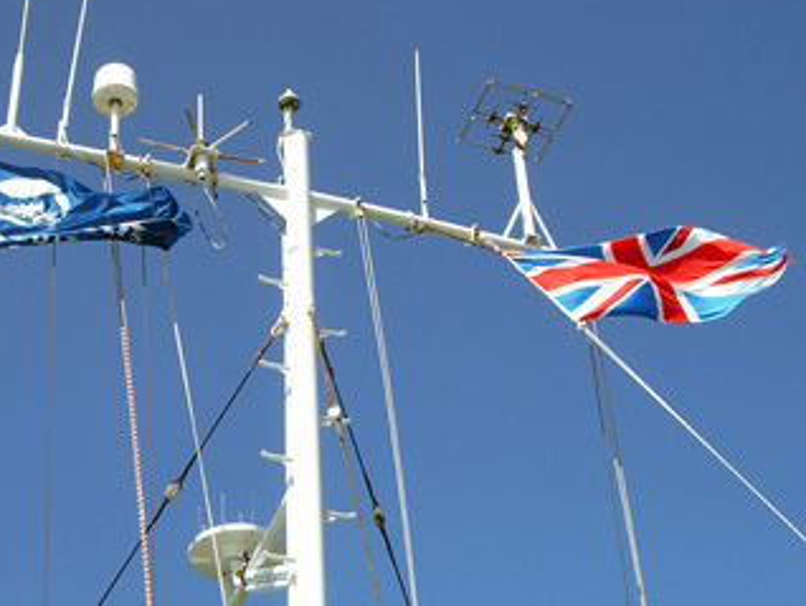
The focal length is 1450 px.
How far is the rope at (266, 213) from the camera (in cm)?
885.6
